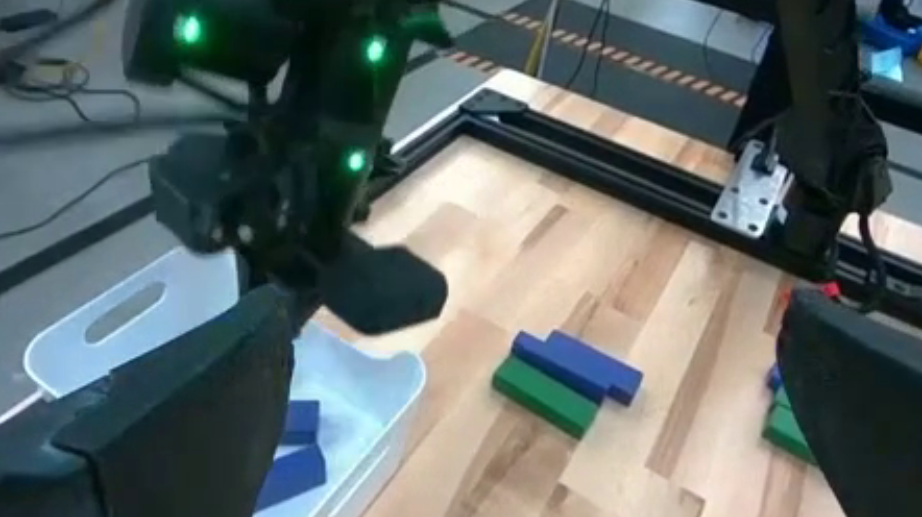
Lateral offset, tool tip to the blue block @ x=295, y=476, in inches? left by 4.7 inches
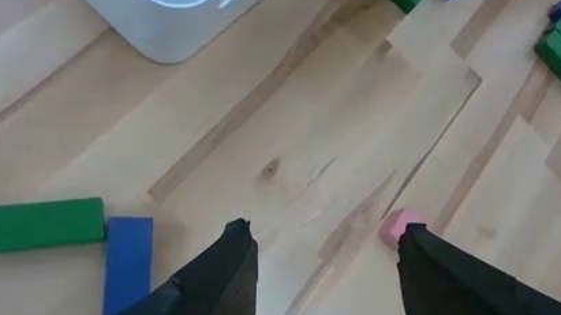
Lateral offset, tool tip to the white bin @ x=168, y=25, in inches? left by 3.1 inches
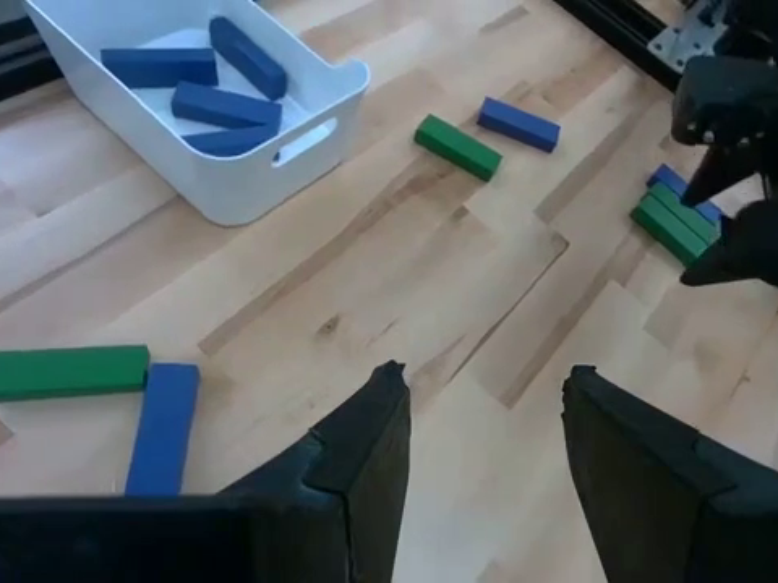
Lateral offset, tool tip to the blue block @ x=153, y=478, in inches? left by 6.3 inches
